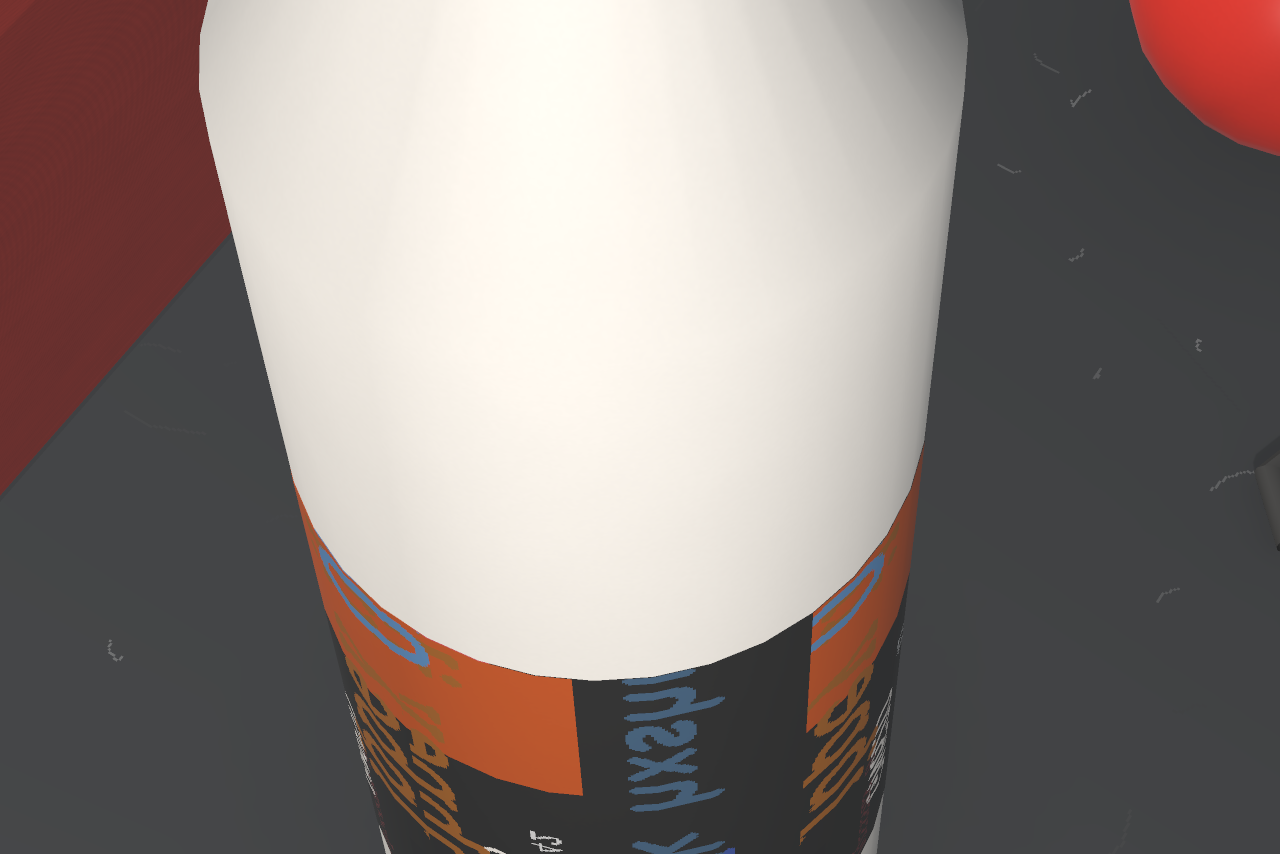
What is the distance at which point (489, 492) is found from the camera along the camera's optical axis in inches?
13.79

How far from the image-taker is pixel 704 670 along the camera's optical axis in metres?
0.391

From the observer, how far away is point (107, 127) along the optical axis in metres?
1.254

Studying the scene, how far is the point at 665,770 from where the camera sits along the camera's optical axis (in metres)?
0.415

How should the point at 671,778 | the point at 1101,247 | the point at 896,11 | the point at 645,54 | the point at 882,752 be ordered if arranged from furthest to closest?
the point at 1101,247, the point at 882,752, the point at 671,778, the point at 896,11, the point at 645,54

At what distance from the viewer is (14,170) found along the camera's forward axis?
1.207m

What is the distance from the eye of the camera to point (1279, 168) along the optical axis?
61.6 centimetres

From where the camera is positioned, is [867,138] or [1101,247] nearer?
[867,138]

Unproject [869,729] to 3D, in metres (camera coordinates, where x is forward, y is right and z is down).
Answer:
(0.453, 0.034, 0.045)

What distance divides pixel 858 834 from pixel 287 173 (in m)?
0.200

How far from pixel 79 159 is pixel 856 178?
3.152 feet

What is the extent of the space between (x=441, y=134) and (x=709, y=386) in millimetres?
43

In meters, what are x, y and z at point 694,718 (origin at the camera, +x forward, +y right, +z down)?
(0.403, 0.007, 0.039)

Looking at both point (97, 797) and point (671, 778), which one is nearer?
point (671, 778)

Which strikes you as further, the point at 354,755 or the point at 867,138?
the point at 354,755

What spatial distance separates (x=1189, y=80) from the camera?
58.8 centimetres

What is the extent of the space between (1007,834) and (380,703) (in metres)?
0.157

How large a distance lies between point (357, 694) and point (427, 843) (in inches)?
1.39

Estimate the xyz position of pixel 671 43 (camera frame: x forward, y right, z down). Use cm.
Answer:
(30.5, 0.3, -3.9)

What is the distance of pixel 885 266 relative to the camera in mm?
335

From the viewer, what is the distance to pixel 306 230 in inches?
12.88

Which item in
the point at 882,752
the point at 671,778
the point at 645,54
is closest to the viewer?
the point at 645,54

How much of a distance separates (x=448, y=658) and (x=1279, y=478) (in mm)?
231
